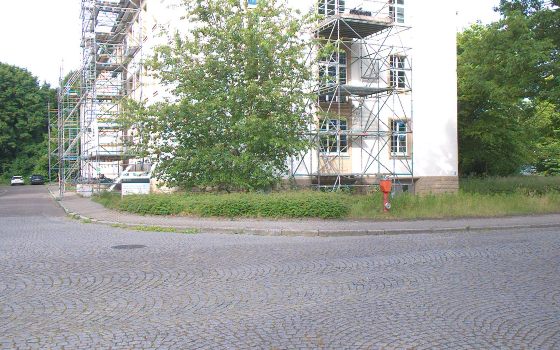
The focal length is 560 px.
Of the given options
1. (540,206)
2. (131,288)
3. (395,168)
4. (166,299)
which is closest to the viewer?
(166,299)

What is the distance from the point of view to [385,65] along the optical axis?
3114cm

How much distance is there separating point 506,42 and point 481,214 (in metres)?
8.90

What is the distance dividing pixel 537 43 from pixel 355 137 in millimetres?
11866

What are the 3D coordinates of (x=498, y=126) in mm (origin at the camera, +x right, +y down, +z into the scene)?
(17016, -3552, 43017)

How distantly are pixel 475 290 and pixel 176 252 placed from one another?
6.00 m

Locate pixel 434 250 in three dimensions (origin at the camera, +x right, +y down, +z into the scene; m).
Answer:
(2.87, 1.34, 10.39)

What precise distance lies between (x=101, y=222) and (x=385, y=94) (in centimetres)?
1792

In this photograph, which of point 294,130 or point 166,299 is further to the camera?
point 294,130

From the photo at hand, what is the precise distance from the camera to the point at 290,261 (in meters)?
9.45

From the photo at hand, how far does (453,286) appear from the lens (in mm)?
7250

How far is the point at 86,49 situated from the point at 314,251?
104ft

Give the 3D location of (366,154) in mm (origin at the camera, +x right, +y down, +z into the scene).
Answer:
(4754, -1060, 30765)

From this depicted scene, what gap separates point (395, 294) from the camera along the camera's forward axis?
6849 mm

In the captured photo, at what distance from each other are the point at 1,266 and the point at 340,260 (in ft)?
18.2

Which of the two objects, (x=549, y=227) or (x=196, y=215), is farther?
(x=196, y=215)

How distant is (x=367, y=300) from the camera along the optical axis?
21.6ft

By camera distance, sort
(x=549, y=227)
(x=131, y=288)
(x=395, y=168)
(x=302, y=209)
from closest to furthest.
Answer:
(x=131, y=288) < (x=549, y=227) < (x=302, y=209) < (x=395, y=168)

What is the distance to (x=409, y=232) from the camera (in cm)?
1506

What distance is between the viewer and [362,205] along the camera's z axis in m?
18.1

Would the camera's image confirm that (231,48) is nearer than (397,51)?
Yes

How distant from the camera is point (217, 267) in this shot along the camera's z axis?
8.90 metres

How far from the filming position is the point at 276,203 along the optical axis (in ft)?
57.6
